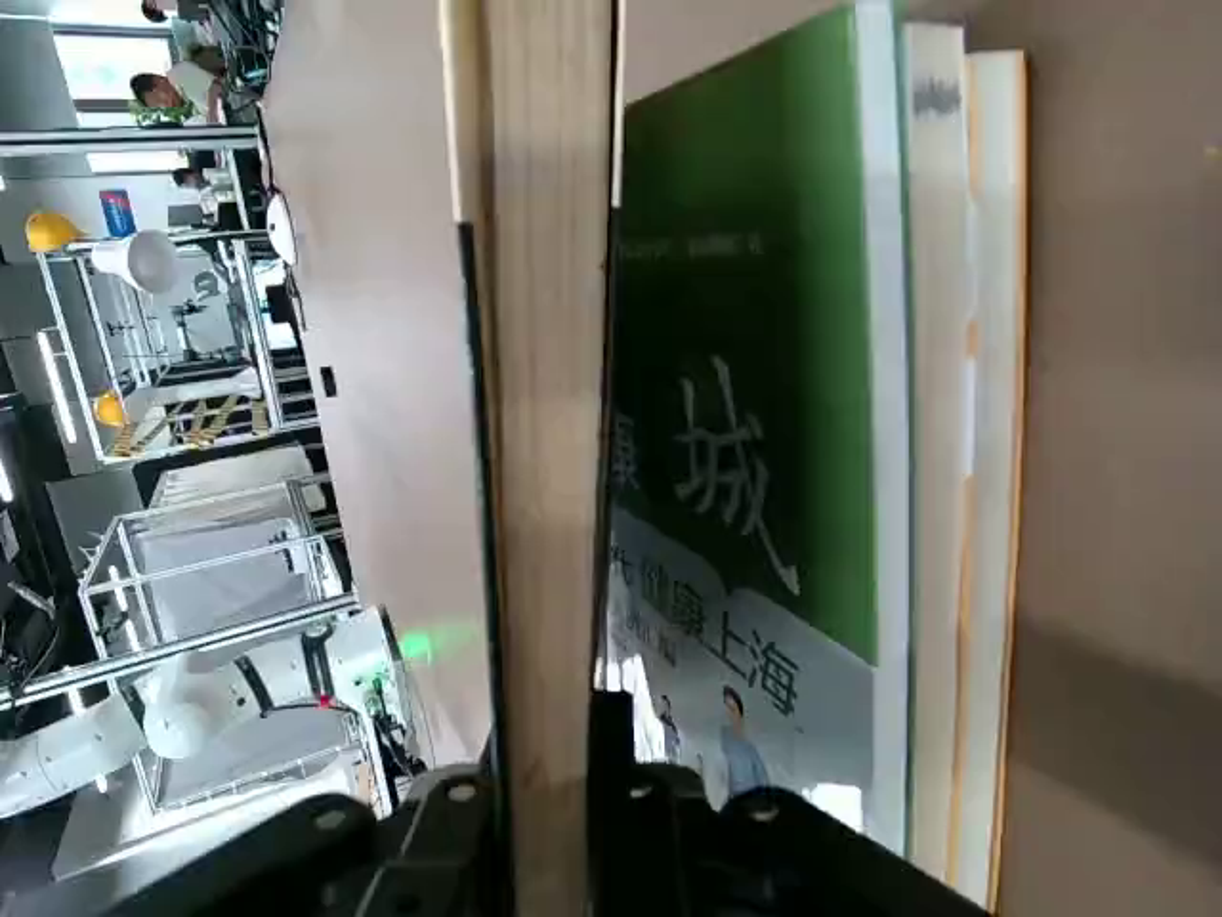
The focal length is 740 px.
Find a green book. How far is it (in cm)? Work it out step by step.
Location: (760, 367)
Endpoints: (758, 46), (758, 755)
Apparent span = 755 − 46 = 709 px
True span ≈ 16.0 cm
Depth = focal length × true span / apparent span = 740 × 16.0 / 709 = 16.7 cm
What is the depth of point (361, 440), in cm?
117.2
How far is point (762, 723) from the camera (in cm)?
18.4
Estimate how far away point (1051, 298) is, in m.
0.14
